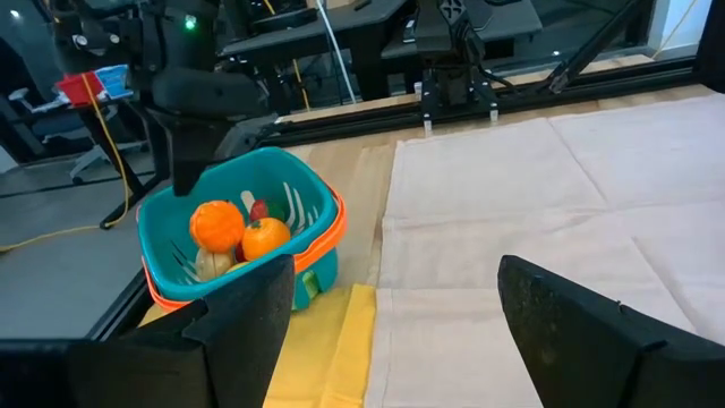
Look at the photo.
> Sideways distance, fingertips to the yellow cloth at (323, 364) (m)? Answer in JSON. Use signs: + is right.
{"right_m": -0.045}
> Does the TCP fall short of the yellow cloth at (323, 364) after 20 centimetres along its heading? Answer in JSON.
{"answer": false}
